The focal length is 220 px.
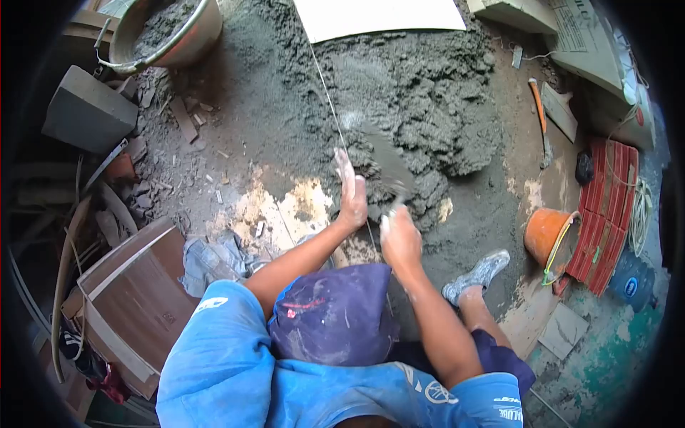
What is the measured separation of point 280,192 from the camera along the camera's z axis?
20.32 inches

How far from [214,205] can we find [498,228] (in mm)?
888

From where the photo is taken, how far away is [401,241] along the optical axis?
1.283 ft

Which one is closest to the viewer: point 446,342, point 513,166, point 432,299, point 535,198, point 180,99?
point 446,342

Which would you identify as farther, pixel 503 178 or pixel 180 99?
pixel 503 178

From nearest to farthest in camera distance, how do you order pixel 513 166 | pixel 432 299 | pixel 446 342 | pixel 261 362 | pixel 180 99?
pixel 261 362
pixel 446 342
pixel 432 299
pixel 180 99
pixel 513 166

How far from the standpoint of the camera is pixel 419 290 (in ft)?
1.155

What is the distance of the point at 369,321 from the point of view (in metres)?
0.190

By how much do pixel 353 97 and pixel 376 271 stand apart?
35.2cm

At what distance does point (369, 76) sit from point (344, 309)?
0.425 m

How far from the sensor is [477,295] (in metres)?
0.552

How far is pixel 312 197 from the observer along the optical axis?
0.530 metres

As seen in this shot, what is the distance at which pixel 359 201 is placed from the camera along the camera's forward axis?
38.9cm

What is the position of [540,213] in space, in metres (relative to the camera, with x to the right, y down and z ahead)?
(0.767, -0.019, 0.588)

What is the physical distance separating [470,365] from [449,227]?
40.8 centimetres

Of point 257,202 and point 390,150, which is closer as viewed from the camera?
point 390,150

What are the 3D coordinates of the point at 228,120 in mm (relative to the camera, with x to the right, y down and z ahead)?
(-272, -233, 434)

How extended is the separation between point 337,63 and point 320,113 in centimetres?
12.1

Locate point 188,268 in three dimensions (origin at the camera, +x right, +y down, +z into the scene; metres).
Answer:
(-0.394, 0.128, 0.448)

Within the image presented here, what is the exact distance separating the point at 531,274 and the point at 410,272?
935 mm

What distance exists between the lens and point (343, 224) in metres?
0.409

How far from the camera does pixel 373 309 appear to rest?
19.6 cm
